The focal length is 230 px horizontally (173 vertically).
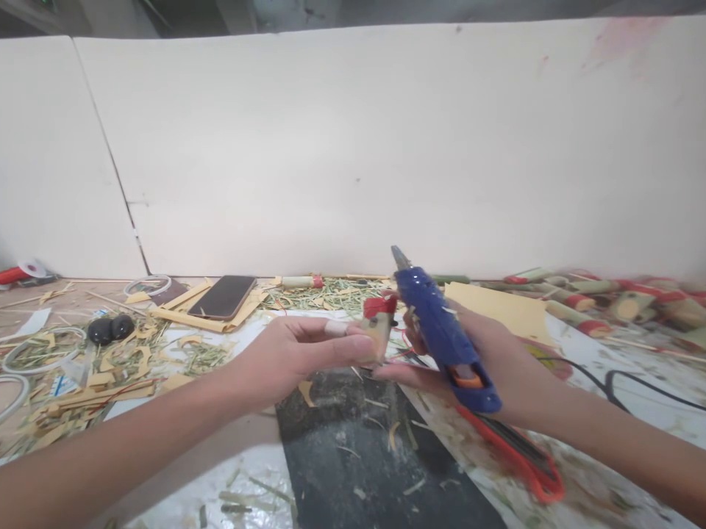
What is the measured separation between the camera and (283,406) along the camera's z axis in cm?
23.1

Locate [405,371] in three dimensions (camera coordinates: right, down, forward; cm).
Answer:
(3.3, 10.1, 18.3)

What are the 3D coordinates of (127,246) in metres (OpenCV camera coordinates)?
(-0.436, -0.047, 0.348)

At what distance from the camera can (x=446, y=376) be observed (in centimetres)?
16.4

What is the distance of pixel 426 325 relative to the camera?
157mm

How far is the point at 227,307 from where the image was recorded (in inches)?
13.41

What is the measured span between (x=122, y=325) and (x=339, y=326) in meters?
0.329

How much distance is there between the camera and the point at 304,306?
0.399 m

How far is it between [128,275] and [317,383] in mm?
463

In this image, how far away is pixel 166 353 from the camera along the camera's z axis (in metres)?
0.245

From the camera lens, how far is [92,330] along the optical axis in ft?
0.763

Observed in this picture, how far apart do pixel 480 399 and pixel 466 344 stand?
3.7cm

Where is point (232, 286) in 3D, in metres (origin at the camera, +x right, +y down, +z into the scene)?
(-0.231, 0.059, 0.408)

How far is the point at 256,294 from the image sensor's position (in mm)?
395

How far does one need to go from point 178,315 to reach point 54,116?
17.75 inches

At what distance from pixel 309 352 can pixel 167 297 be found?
360 mm

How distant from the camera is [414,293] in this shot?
0.160m

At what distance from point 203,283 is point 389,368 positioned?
39.4cm
